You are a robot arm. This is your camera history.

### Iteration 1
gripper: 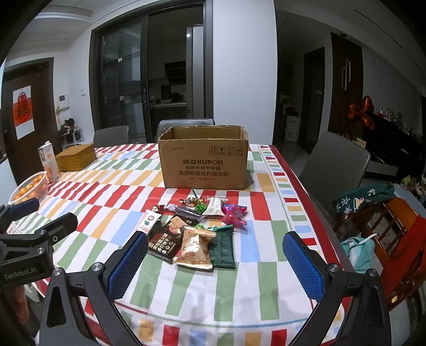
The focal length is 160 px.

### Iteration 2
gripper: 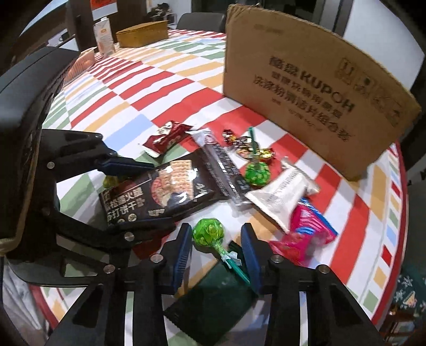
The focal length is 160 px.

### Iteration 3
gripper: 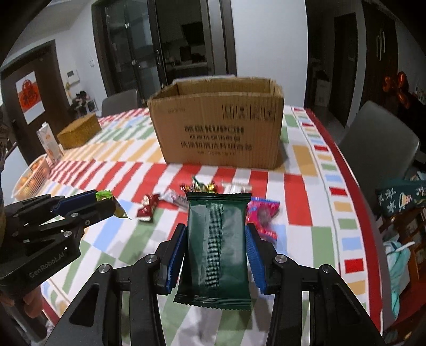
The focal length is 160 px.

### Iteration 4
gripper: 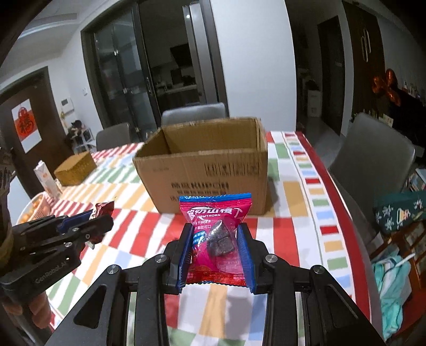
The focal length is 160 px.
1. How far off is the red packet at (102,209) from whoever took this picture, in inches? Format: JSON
{"result_in": 5.7}
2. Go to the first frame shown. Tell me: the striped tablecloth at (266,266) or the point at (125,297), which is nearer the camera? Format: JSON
{"result": "point at (125,297)"}
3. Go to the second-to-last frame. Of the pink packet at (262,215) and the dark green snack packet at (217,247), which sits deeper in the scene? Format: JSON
{"result": "pink packet"}
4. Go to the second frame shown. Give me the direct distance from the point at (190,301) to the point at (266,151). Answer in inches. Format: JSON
{"result_in": 6.4}
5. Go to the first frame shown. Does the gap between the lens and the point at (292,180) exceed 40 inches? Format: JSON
{"result": false}
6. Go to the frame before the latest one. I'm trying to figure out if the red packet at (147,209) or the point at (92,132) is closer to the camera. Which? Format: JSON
{"result": "red packet at (147,209)"}
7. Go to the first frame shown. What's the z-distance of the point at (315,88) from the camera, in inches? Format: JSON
{"result_in": 90.1}
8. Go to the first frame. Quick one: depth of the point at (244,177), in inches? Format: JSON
{"result_in": 17.3}
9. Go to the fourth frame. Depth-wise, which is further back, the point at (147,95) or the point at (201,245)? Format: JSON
{"result": "point at (147,95)"}
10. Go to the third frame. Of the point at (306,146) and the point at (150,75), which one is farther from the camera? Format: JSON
{"result": "point at (150,75)"}
